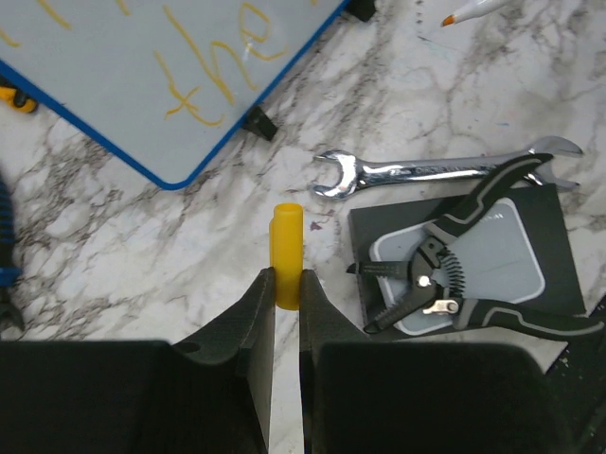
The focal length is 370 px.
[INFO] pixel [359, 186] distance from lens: 30 centimeters.
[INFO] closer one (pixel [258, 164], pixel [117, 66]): Pixel [117, 66].
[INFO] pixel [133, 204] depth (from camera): 31 centimeters.
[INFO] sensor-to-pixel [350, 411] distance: 3 centimeters.
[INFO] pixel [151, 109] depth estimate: 24 centimeters.
